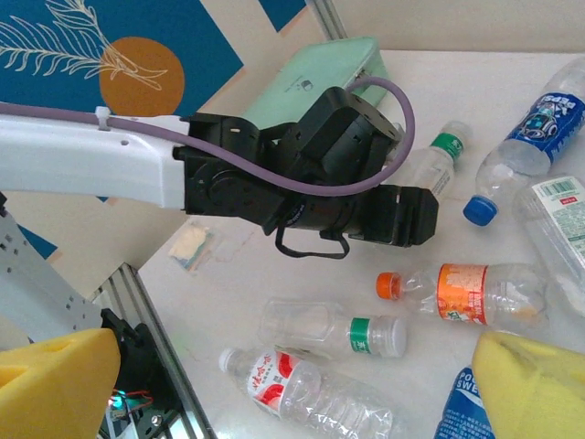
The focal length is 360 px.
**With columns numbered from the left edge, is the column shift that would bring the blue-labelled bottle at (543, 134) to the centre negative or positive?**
negative

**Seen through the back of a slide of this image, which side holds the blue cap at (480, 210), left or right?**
left

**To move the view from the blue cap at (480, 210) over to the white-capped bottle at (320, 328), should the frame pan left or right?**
left

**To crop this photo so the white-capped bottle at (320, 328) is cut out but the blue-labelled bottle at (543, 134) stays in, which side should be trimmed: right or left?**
left

